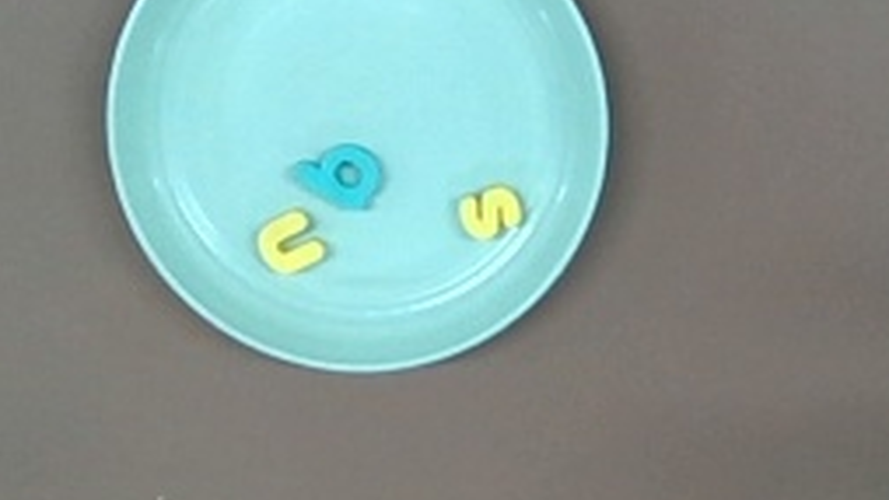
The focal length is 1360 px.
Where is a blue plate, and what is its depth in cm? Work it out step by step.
Position in the image: (341, 15)
Endpoints: (110, 124), (607, 124)
Size in the image = 607 - 110 = 497 px
Physical size ≈ 19.8 cm
Distance = focal length · physical size / size in the image = 1360 · 19.8 / 497 = 54.2 cm
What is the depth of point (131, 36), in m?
0.527
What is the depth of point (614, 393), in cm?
58.7
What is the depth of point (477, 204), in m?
0.560
